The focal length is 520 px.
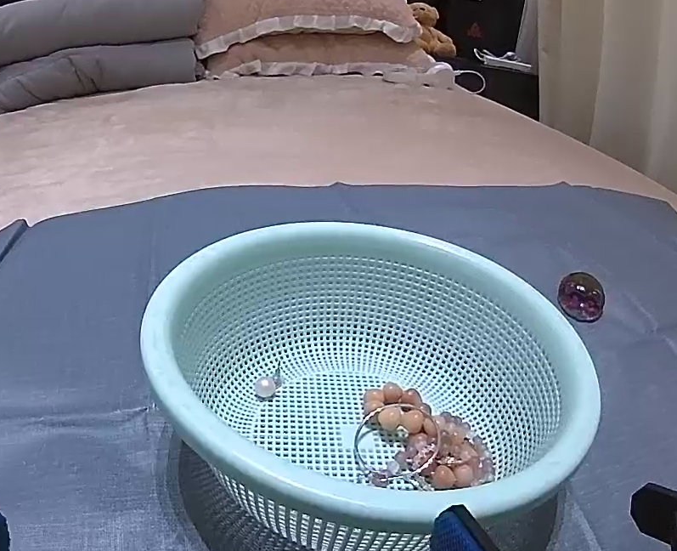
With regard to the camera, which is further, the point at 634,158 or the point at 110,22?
the point at 634,158

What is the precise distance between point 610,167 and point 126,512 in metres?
0.935

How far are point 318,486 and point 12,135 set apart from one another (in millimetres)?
1028

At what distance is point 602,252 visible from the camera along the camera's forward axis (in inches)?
20.15

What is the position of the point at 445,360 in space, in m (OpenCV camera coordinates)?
(0.064, 0.048, 0.304)

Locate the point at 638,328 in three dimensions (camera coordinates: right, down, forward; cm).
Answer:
(26.1, 3.2, 39.5)

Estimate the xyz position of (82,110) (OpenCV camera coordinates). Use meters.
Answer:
(-0.534, -0.383, 1.015)

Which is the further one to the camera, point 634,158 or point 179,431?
point 634,158

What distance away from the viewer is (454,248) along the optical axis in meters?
0.304

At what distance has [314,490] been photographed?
144mm

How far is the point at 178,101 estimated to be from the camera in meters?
1.037

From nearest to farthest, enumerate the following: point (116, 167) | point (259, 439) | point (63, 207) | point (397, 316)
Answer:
point (259, 439) → point (397, 316) → point (63, 207) → point (116, 167)

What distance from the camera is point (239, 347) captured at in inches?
11.10

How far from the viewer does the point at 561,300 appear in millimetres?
411

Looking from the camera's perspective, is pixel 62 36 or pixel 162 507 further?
pixel 62 36

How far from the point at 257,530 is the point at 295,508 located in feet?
0.259

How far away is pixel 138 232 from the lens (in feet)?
1.492

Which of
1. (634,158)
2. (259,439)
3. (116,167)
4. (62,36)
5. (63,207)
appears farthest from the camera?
(634,158)

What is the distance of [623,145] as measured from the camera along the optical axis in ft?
4.622

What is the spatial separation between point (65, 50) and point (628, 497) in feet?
4.724

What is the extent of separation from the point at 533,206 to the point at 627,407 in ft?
1.075

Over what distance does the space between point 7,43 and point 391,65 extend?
41.14 inches

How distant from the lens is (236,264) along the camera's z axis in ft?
0.903
